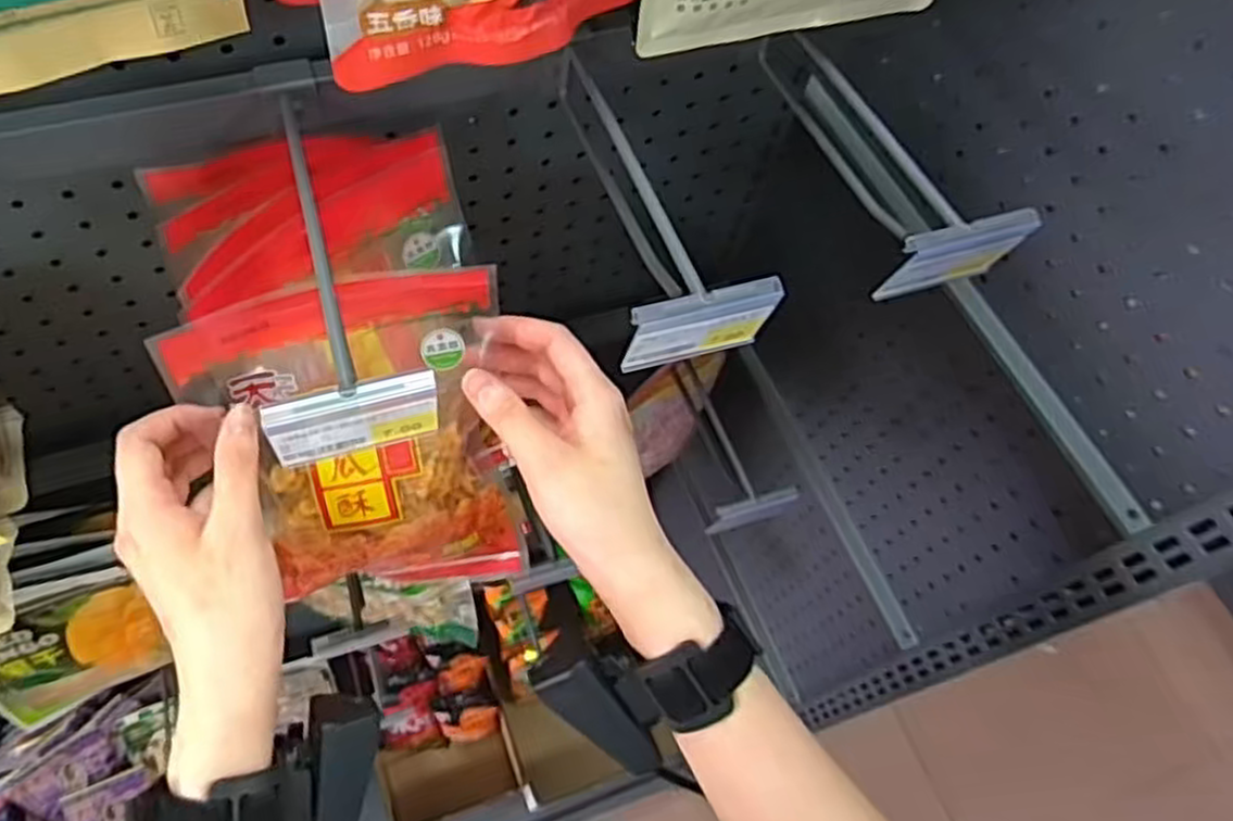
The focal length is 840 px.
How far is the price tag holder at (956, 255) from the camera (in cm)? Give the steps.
Edges: (873, 301), (1039, 214)
True span ~ 8.3 cm
Span in the image = sqrt((1039 - 873)**2 + (301 - 214)**2) = 187 px
Distance = focal length * true span / span in the image = 840 * 8.3 / 187 = 37.3 cm
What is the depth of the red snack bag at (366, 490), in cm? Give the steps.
Edges: (148, 352), (496, 303)
True span ~ 17.7 cm
Span in the image = sqrt((496 - 148)**2 + (352 - 303)**2) = 351 px
Distance = focal length * true span / span in the image = 840 * 17.7 / 351 = 42.4 cm
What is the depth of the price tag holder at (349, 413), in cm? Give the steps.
Edges: (266, 440), (437, 399)
True span ~ 6.5 cm
Span in the image = sqrt((437 - 266)**2 + (440 - 399)**2) = 176 px
Distance = focal length * true span / span in the image = 840 * 6.5 / 176 = 31.0 cm
